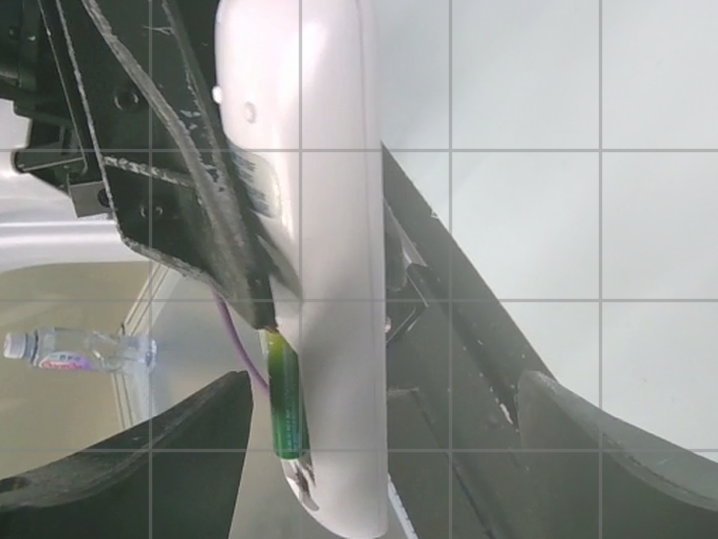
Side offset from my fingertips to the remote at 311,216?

0.014 metres to the left.

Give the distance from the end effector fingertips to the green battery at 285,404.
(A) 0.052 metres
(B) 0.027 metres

(B)

